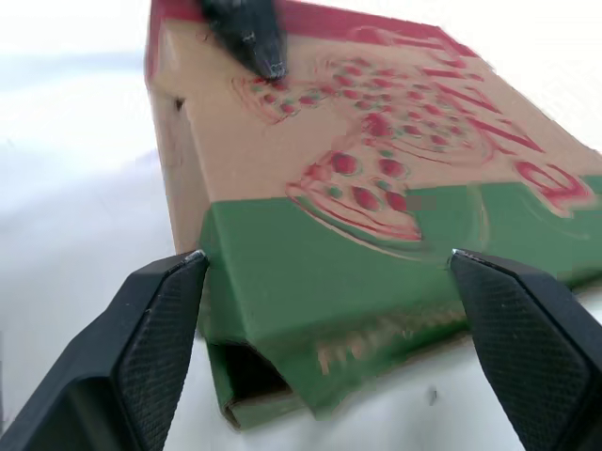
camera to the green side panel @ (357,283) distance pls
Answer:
0.103m.
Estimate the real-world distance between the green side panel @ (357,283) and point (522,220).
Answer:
0.084m.
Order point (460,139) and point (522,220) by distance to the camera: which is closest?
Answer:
Point (522,220).
